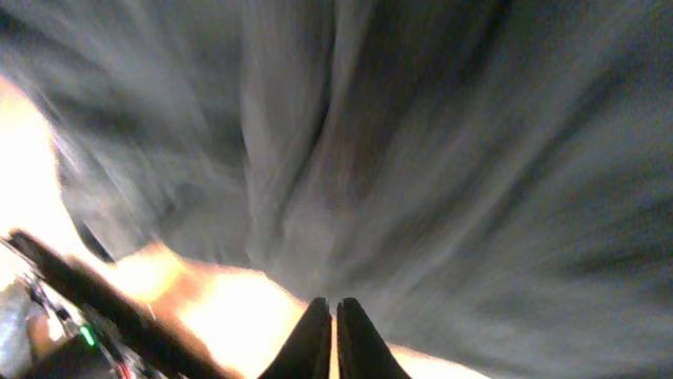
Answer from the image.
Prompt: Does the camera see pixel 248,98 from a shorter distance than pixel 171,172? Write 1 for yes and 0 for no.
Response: 1

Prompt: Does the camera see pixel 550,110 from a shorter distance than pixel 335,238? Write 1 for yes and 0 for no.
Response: 1

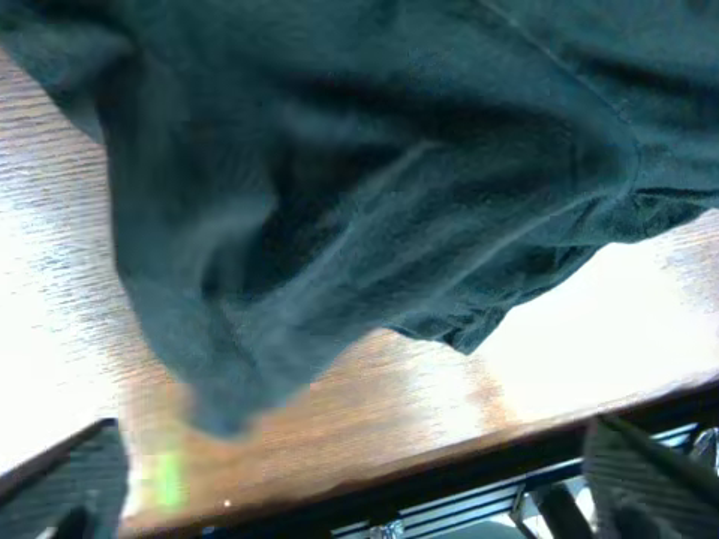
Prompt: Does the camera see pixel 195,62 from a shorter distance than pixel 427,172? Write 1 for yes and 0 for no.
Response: 1

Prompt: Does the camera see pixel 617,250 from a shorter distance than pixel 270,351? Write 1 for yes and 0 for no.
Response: 0

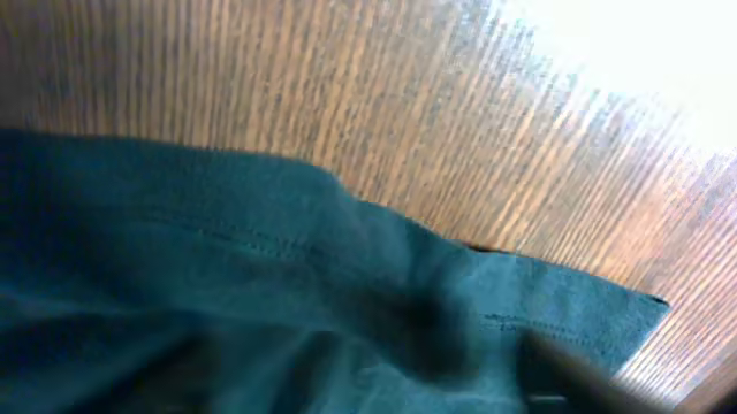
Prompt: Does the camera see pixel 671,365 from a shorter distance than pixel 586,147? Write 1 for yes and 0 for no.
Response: 0

